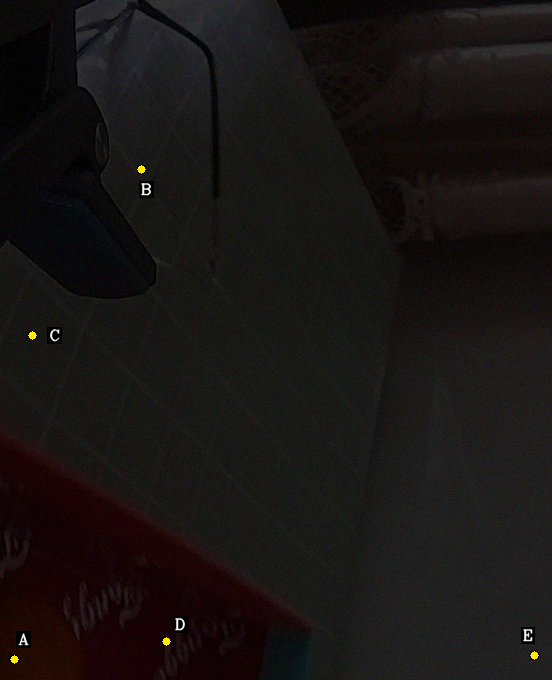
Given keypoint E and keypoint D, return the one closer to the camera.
Keypoint D.
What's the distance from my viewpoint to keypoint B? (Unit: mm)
312 millimeters.
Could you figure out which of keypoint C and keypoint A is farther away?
Keypoint C.
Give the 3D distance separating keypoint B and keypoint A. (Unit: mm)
199 millimeters.
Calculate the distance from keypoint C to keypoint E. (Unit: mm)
385 millimeters.
